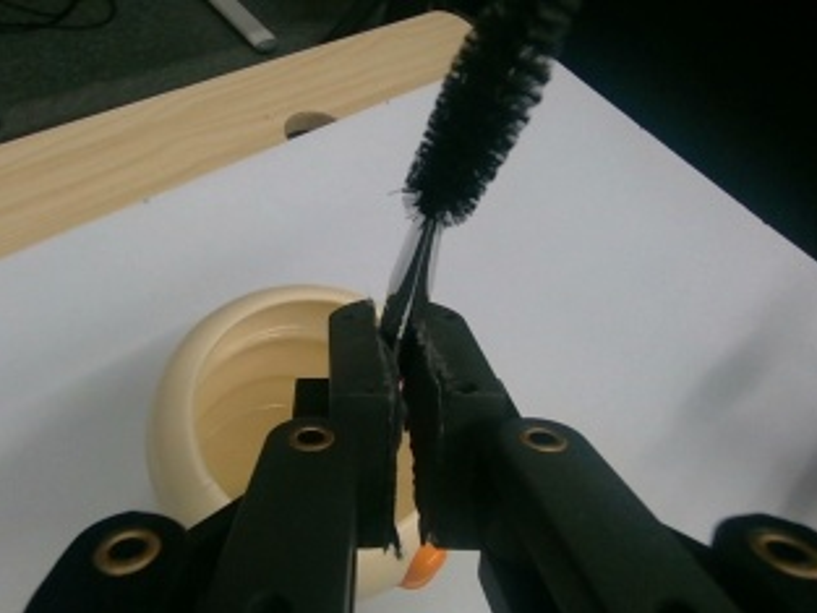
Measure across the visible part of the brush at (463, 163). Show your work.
Real span ≈ 1.2 cm
Edge pixels: (422, 143), (492, 178)
Apparent span = sqrt((492 - 422)^2 + (178 - 143)^2) = 78 px
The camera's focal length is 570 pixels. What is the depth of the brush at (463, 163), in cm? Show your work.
Depth = focal length * real span / apparent span = 570 * 1.2 / 78 = 8.8 cm
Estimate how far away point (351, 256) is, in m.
0.34
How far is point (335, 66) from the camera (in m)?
0.47
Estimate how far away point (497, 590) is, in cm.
7.1
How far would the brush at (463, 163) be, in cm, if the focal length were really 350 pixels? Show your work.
Depth = focal length * real span / apparent span = 350 * 1.2 / 78 = 5.4 cm
